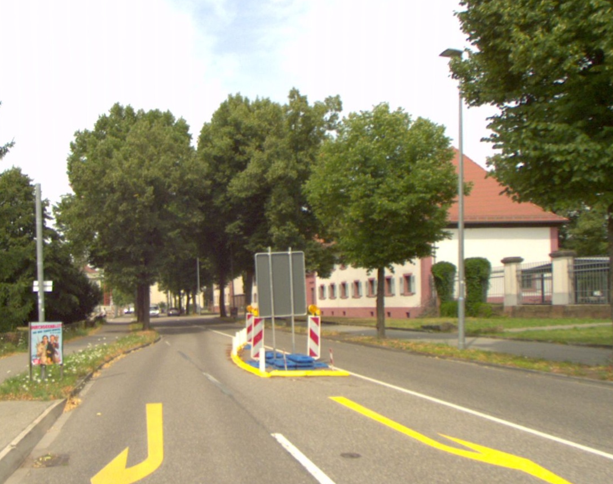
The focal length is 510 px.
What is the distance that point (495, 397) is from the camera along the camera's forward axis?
991 cm

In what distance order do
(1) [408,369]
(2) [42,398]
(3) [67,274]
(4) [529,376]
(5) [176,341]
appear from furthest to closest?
(3) [67,274]
(5) [176,341]
(1) [408,369]
(4) [529,376]
(2) [42,398]

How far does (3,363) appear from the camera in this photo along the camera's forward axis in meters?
13.0

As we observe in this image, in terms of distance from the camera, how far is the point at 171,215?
98.0 ft

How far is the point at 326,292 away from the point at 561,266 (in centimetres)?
3203

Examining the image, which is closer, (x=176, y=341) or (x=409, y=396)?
(x=409, y=396)

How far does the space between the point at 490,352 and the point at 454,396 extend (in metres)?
7.09

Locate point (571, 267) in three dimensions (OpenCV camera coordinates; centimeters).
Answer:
(1263, 157, 3002)

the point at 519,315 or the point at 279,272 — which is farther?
the point at 519,315

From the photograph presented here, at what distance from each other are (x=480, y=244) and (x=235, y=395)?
120 feet

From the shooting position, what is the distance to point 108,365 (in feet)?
44.3

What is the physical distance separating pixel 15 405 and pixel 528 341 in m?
16.7

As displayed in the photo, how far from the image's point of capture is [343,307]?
55.4 metres

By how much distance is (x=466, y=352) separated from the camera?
16131mm

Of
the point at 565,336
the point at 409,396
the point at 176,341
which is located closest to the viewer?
the point at 409,396

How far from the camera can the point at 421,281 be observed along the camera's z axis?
138 feet

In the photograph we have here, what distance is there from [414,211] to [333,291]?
39.8 meters

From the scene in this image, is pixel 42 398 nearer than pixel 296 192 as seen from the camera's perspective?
Yes

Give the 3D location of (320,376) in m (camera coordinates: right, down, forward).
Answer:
(0.22, 3.12, 12.05)

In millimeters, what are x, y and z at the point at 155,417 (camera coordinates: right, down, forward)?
(-2291, 2652, 7267)

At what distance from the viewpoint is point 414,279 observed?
141 ft

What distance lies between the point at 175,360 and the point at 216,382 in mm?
4222

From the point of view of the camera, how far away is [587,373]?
493 inches
